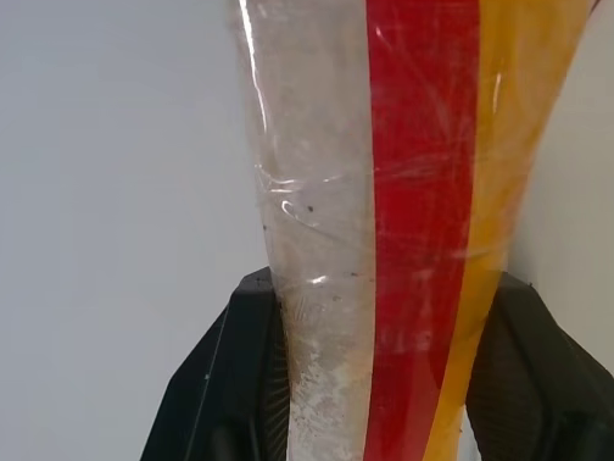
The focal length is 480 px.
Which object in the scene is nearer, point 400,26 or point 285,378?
point 400,26

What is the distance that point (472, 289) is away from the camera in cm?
6.9

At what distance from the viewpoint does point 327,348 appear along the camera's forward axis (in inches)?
3.07

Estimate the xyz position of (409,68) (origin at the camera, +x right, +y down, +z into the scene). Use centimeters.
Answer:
(1.3, -2.0, 6.0)

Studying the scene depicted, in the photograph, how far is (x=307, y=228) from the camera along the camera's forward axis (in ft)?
0.237

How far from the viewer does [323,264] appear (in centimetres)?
7.3

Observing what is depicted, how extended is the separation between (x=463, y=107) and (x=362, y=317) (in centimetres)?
3.3

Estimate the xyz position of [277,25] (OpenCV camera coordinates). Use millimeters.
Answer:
(-4, -28, 65)

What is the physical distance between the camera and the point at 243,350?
0.070 meters

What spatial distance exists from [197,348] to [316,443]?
38mm

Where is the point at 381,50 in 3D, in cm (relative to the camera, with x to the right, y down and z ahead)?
(0.9, -2.3, 6.0)

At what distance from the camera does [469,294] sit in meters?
0.069

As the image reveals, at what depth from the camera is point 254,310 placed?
0.076 metres

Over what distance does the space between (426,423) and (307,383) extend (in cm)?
2.2

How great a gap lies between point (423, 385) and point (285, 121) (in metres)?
0.047

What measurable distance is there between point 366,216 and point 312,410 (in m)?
0.043

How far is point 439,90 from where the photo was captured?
0.060 m

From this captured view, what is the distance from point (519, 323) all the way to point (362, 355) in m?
0.024

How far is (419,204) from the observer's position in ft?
0.210

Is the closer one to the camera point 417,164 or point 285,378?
point 417,164
